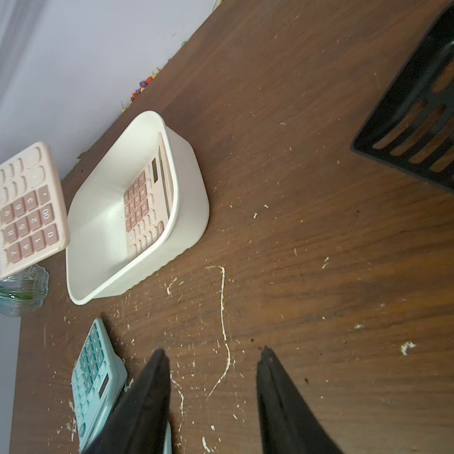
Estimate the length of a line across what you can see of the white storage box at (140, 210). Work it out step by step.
Physical span ≈ 24.9 cm
Endpoints: (70, 297), (191, 148)
Apparent span = √((191 - 70)² + (297 - 148)²) = 192 px
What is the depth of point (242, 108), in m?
0.291
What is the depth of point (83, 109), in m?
0.500
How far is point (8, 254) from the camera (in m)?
0.259
